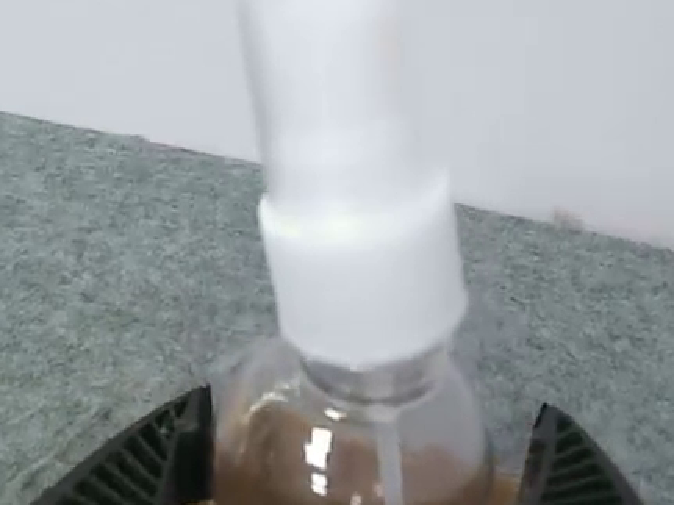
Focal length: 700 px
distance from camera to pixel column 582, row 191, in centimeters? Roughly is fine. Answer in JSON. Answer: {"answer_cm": 39}
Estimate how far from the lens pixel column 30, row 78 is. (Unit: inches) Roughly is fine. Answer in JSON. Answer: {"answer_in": 17}
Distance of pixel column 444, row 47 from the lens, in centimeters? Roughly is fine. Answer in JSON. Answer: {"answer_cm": 36}
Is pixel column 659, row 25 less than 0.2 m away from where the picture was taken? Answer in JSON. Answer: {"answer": false}
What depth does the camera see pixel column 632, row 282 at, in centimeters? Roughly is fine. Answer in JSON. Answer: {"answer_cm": 37}
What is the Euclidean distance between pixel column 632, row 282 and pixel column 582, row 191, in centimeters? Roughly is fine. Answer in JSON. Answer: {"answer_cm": 6}
